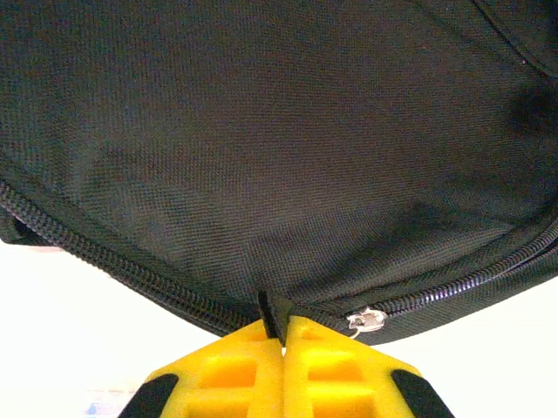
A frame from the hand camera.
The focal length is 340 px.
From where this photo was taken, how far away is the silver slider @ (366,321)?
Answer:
13.7 centimeters
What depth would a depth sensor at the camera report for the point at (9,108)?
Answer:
13.0 centimeters
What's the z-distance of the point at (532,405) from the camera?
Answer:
22.6 centimeters
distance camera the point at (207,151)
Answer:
15.9 centimeters
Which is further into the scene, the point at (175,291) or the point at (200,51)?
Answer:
The point at (200,51)
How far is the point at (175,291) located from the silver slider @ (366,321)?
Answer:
7.5 centimeters
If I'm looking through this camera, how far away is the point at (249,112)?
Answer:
16.5 centimeters
